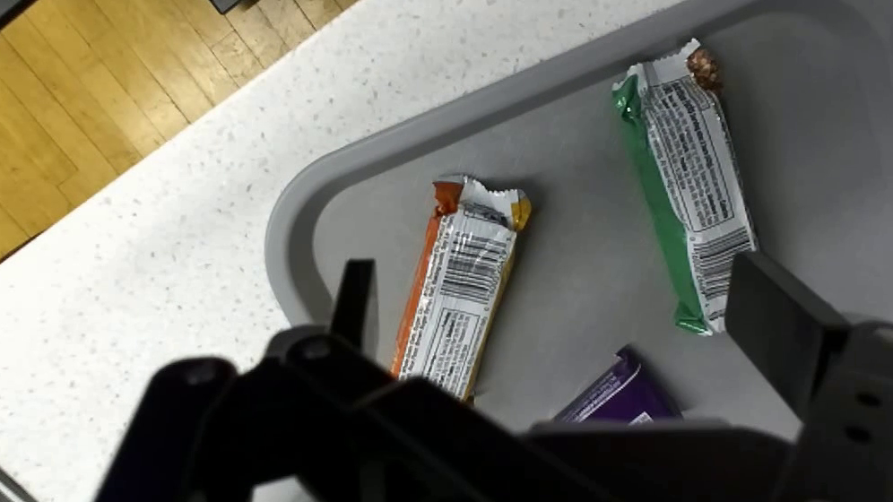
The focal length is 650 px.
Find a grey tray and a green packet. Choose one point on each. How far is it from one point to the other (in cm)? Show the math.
Grey tray: at (801, 25), depth ≈ 28.7 cm
Green packet: at (672, 126), depth ≈ 28.1 cm
Gap across the image ≈ 7.4 cm
Depth gap = 28.7 − 28.1 = 0.6 cm
Distance = √(gap across the image² + depth gap²) = √(7.4² + 0.6²) = 7.4 cm
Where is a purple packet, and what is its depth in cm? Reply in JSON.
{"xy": [625, 397], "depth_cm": 32.8}
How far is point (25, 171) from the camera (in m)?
1.244
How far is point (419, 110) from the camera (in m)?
0.307
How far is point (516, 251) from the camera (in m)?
0.324
